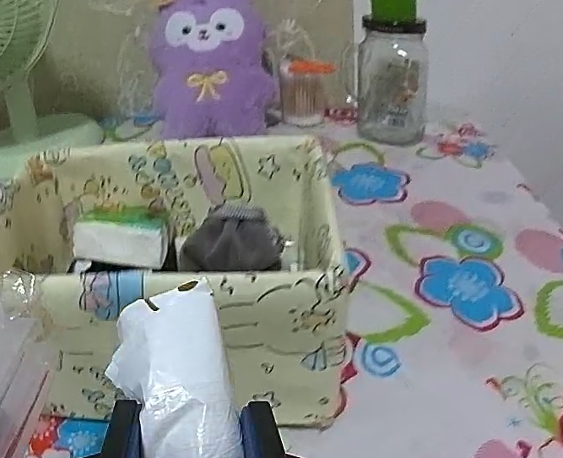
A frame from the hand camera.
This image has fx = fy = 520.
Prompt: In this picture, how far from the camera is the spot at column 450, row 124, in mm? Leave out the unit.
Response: 636

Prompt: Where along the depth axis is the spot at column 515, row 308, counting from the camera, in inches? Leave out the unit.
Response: 13.1

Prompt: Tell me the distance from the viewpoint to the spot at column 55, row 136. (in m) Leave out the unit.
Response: 0.580

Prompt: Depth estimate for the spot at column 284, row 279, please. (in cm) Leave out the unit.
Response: 19.9

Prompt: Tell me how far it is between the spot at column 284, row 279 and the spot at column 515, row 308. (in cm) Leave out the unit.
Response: 21.2

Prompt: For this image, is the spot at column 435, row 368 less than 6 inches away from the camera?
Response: No.

